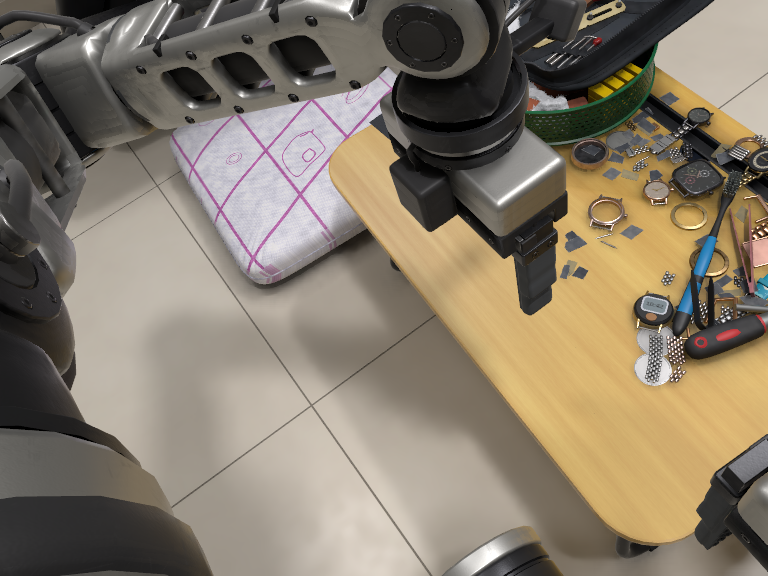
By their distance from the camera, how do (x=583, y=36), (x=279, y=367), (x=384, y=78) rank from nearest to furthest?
(x=583, y=36), (x=279, y=367), (x=384, y=78)

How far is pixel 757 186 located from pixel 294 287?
695mm

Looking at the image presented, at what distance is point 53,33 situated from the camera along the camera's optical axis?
0.423 metres

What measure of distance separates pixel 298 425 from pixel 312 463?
0.064 m

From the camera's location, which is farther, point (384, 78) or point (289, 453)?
point (384, 78)

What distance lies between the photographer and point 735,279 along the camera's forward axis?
2.293 ft

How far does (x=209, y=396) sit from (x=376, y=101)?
0.582 m

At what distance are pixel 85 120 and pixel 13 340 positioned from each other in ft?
0.927

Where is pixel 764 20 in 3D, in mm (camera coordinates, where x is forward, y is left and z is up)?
(1270, -696, 490)

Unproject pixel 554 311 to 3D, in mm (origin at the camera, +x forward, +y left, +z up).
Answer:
(723, -178, -24)

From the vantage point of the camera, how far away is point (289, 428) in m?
1.022

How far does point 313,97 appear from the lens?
0.351 m

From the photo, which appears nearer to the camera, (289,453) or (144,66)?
(144,66)

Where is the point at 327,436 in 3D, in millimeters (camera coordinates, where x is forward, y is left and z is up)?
(1003, 82, -215)

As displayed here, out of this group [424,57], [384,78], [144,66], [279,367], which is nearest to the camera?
[424,57]

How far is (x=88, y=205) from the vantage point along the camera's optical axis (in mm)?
1370

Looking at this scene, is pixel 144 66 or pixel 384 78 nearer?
pixel 144 66

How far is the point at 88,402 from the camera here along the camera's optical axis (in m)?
1.119

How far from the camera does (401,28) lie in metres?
0.287

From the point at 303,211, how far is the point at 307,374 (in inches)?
10.45

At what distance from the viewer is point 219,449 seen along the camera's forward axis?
40.43 inches

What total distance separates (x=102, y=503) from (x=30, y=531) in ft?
0.051

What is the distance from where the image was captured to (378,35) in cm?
29.7
